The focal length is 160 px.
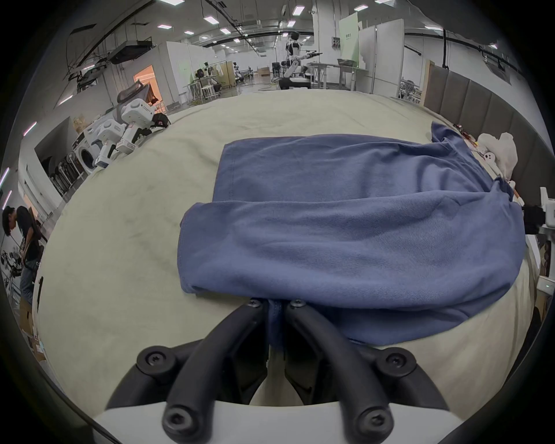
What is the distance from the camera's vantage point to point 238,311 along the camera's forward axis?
7.8 cm

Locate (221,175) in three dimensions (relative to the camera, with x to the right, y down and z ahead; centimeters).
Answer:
(-6.5, -5.4, 17.6)

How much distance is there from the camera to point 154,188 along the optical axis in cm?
19.2

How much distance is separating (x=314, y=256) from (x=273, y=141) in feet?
0.60

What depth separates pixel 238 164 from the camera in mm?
186

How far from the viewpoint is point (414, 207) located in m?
0.10

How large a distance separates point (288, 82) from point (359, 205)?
13.071ft

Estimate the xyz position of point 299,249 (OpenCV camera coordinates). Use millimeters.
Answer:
(14, 18, 104)

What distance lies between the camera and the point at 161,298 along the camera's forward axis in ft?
0.32

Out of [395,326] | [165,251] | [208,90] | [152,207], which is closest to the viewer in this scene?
[395,326]

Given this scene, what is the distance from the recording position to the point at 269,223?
4.87 inches

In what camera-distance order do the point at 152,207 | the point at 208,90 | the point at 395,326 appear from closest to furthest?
the point at 395,326 < the point at 152,207 < the point at 208,90

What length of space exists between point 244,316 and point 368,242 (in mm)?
95

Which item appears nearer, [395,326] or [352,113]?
[395,326]

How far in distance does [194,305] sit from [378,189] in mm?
191

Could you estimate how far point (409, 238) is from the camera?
99 mm

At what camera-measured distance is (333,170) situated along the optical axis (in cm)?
16.8

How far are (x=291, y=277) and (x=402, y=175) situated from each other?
0.18 meters

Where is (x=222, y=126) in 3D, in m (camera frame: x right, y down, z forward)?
(-0.124, -0.215, 0.315)

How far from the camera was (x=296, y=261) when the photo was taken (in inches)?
3.97

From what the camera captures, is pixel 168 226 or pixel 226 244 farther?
pixel 168 226

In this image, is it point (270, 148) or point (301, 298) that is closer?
point (301, 298)

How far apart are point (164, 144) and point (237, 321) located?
43.8cm
